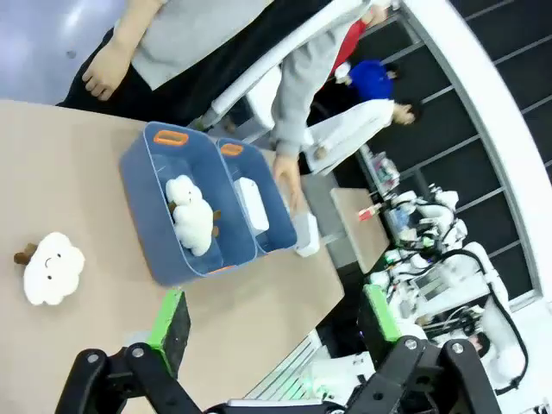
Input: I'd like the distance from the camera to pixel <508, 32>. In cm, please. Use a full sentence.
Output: Pixel <508, 32> sits 299.4 cm from the camera.
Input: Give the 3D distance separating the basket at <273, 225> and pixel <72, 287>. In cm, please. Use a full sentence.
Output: distance from the basket at <273, 225> to pixel <72, 287> is roughly 54.7 cm
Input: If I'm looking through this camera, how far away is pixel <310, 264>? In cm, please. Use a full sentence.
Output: The distance from the camera to pixel <310, 264> is 99.5 cm.
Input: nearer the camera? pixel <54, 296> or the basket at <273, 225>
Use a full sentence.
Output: Of the two, pixel <54, 296> and the basket at <273, 225>, the one nearest the camera is pixel <54, 296>.
